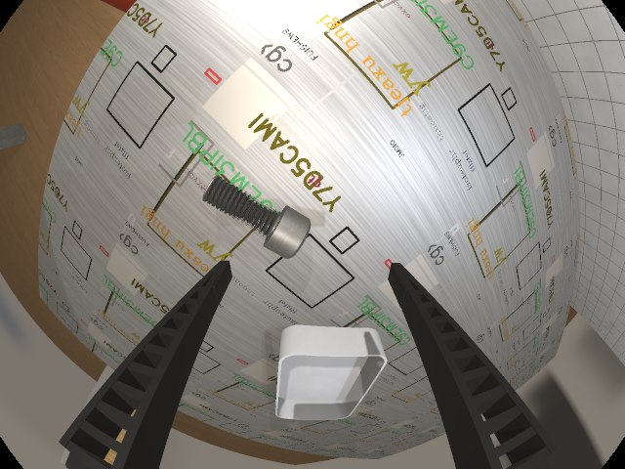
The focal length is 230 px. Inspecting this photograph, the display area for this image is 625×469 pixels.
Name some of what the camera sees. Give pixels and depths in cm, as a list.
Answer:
- tray (326, 376): 24.6 cm
- bolt (281, 230): 13.5 cm

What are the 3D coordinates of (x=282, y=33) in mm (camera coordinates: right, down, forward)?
(-19, -131, 110)

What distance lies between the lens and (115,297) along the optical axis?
0.636ft

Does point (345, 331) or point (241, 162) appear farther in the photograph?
point (345, 331)

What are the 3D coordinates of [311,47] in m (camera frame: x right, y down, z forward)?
(-0.001, -0.121, 0.115)

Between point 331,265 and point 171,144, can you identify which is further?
point 331,265

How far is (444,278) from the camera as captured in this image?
0.640ft

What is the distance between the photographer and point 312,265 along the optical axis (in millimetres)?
181

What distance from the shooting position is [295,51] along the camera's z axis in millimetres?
116

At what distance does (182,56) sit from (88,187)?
0.483ft

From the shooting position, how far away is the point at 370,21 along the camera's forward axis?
0.348ft

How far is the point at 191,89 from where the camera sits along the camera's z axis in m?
0.122

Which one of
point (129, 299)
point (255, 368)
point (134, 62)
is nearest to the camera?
point (134, 62)

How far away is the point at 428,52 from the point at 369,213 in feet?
0.434

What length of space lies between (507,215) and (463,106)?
0.116 m

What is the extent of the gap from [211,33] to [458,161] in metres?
0.205

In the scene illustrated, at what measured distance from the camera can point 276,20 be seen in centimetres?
10.5

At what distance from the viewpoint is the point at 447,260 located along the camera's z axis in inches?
7.33
